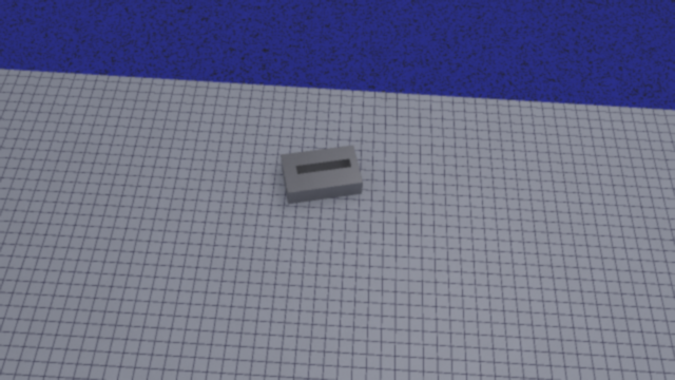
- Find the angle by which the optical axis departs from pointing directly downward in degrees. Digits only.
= 34
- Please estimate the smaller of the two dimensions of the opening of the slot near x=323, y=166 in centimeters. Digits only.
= 1.5
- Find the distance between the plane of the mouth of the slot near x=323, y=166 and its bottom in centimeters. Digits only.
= 1.9
